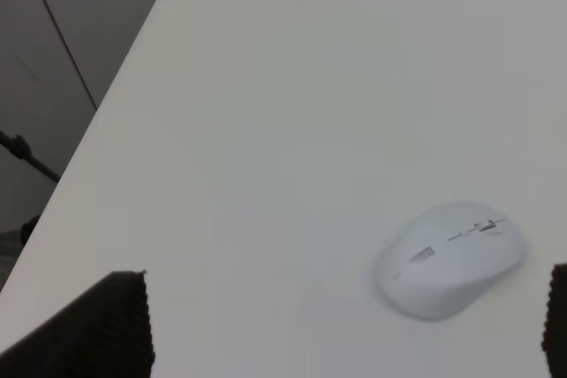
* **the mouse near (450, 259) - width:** 6.5cm
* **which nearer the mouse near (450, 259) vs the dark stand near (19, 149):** The mouse
